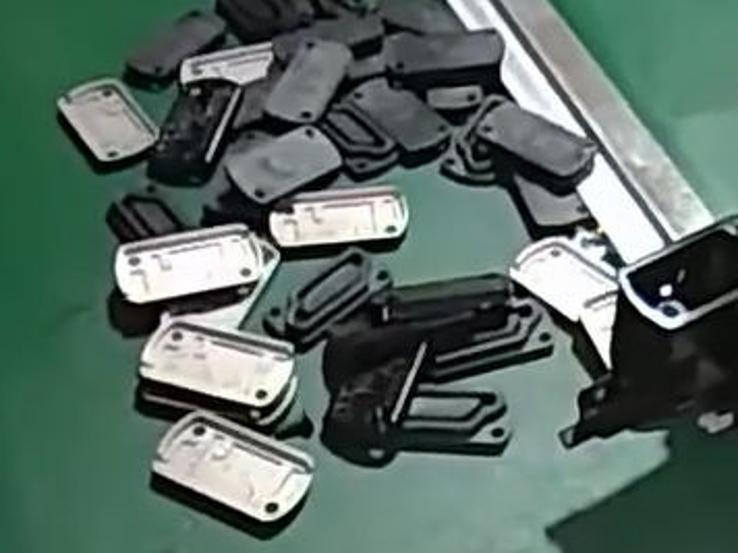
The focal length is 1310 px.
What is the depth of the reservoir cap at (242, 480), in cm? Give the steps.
Edges: (161, 438), (304, 503)
Real size ≈ 5.2 cm
Size in the image = √((304 − 161)² + (503 − 438)²) = 157 px
Distance from the camera = focal length × real size ÷ size in the image = 1310 × 5.2 ÷ 157 = 43.4 cm
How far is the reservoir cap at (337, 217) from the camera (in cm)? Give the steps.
Edges: (267, 223), (408, 211)
Real size ≈ 5.5 cm
Size in the image = √((408 − 267)² + (223 − 211)²) = 142 px
Distance from the camera = focal length × real size ÷ size in the image = 1310 × 5.5 ÷ 142 = 50.7 cm
